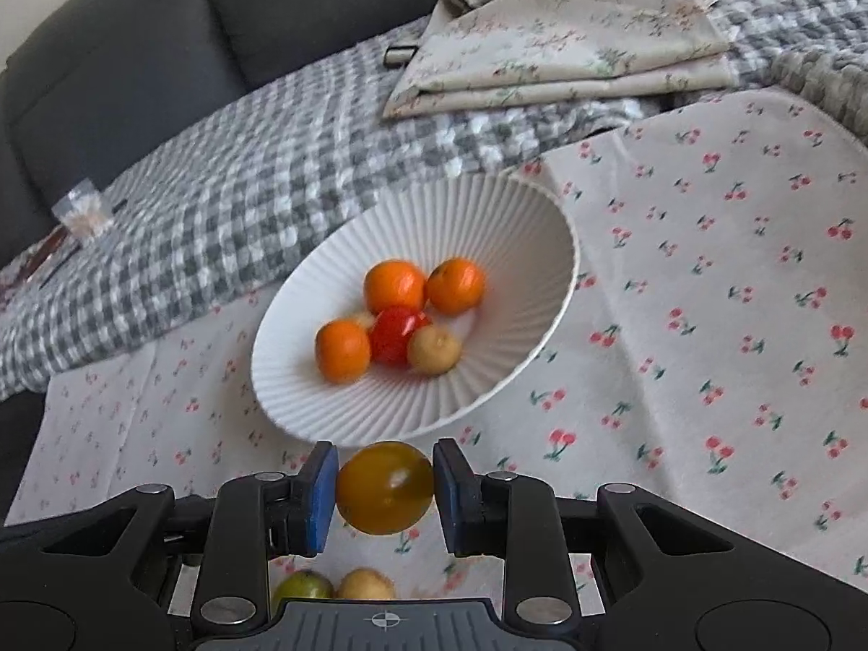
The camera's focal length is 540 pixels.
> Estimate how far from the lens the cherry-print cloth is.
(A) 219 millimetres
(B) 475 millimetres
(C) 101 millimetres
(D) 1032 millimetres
A
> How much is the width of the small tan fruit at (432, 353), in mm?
28 millimetres.
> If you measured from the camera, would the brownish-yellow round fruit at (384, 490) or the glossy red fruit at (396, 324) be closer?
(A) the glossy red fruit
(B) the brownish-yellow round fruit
B
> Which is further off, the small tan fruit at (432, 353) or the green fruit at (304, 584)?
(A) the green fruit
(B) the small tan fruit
B
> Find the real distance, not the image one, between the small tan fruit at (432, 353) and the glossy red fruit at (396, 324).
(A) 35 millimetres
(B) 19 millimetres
A
